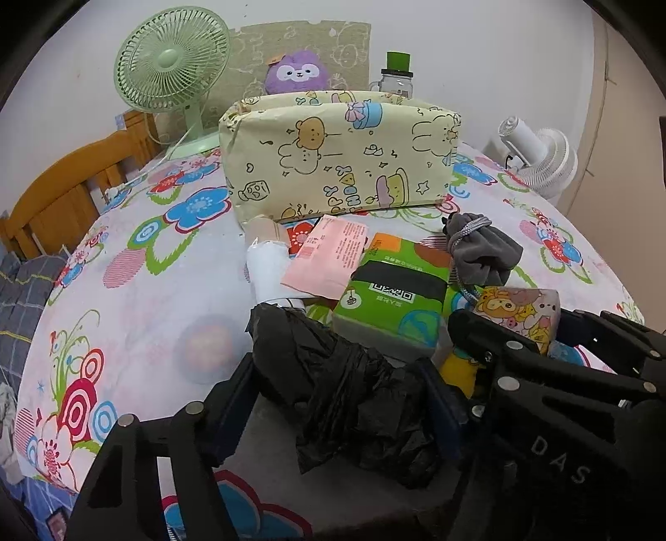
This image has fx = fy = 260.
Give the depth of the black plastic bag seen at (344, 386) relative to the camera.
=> 88 mm
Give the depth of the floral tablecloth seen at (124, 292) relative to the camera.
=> 162 mm
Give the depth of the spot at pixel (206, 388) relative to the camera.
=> 118 mm
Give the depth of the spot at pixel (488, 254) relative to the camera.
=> 139 mm
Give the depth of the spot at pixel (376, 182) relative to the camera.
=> 197 mm
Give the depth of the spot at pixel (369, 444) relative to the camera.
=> 82 mm
